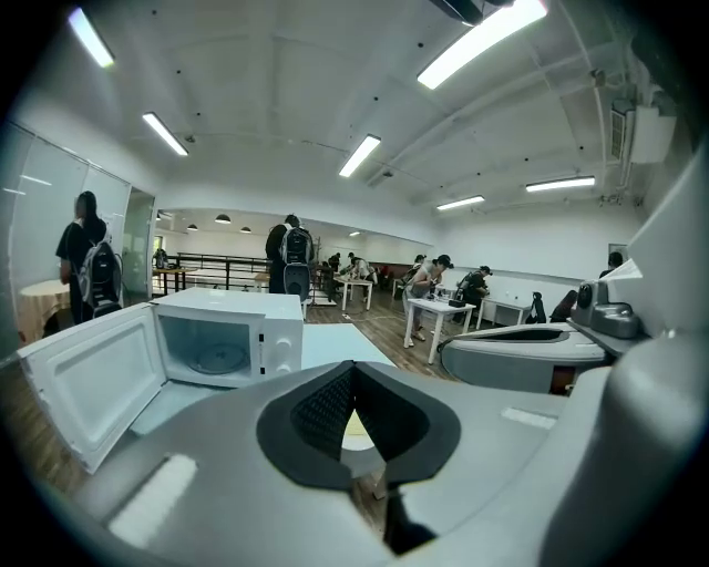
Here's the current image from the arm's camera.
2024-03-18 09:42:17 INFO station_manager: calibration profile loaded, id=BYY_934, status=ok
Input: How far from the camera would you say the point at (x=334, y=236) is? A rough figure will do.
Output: 5.2 m
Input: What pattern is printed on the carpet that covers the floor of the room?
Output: The floor is wood-look, not carpeted.
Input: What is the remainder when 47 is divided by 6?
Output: The remainder when 47 is divided by 6 is 5.
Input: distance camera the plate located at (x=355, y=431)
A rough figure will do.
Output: 0.3 m
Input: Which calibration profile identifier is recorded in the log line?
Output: The recorded calibration profile identifier is BYY_934.
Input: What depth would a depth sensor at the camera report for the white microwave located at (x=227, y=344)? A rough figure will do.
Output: 0.5 m
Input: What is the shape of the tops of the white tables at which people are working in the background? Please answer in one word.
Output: Rectangular
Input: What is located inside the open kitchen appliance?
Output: A round turntable plate is inside the open microwave.
